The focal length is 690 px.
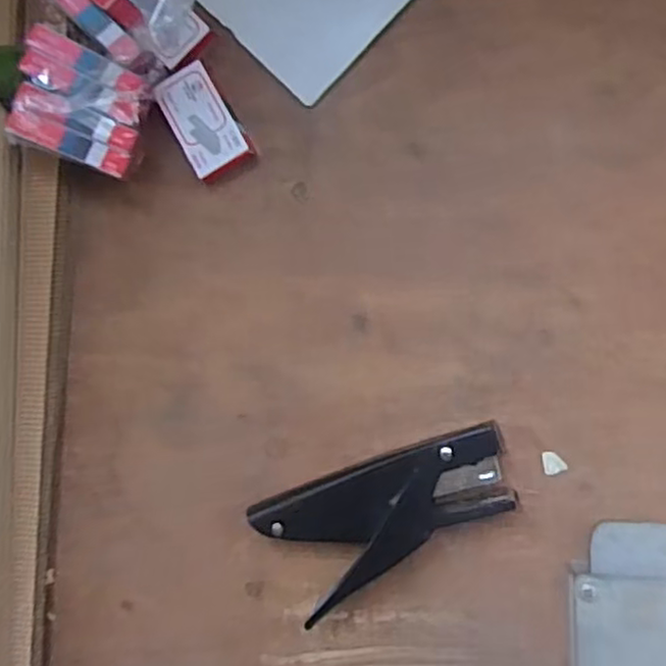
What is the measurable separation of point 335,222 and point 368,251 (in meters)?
0.029

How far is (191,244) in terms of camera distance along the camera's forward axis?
0.462m

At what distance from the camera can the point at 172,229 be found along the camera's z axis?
1.519 ft

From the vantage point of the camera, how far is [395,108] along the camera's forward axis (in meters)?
0.420

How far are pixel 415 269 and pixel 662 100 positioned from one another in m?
0.184

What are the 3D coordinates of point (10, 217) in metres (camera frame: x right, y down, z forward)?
(-0.204, -0.078, 0.470)

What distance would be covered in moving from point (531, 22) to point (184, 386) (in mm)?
317

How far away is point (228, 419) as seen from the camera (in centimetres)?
45.9

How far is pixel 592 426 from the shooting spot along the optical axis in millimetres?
405

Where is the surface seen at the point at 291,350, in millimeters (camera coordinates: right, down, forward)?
(-24, 8, 449)

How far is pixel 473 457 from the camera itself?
1.312 feet

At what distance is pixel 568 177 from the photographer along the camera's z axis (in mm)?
397

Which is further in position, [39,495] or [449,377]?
[39,495]

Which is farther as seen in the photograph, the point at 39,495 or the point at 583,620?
the point at 39,495

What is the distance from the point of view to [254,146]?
1.470ft

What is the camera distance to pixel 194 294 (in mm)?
465

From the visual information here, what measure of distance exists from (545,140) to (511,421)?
0.563ft

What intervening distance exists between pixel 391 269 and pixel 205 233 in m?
0.125

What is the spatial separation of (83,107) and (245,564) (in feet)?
0.963

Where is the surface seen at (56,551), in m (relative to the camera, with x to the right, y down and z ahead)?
(-0.168, 0.131, 0.489)
